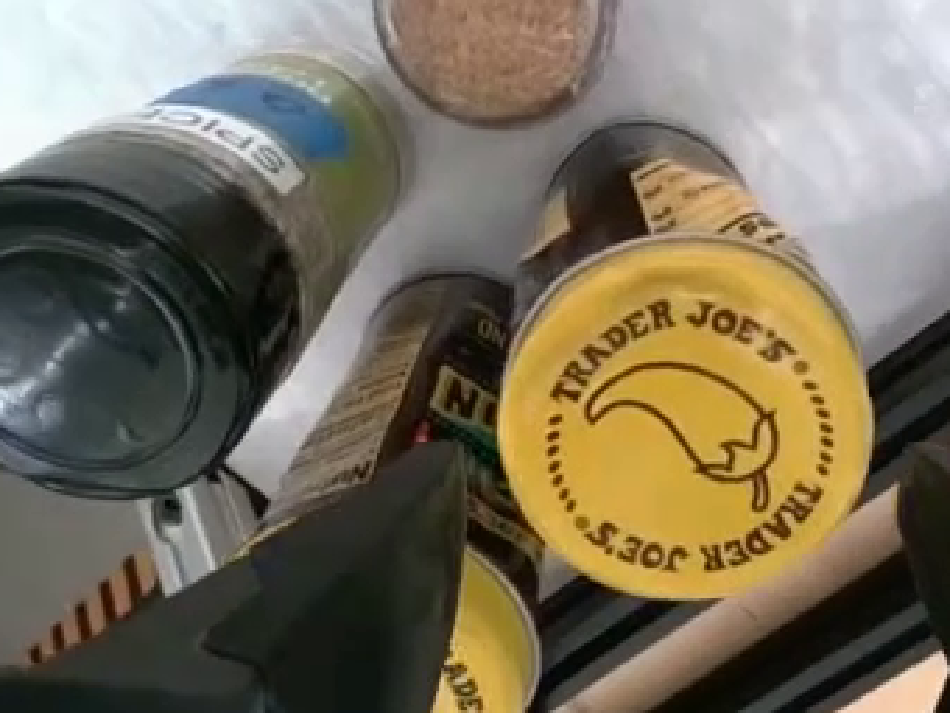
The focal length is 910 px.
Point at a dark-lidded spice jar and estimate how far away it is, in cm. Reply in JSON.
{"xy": [118, 281], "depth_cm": 10.5}
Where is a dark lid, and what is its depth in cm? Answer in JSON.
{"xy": [62, 322], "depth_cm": 10.6}
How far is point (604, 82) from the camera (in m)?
0.198
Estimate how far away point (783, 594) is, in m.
0.258
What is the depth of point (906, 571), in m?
0.246
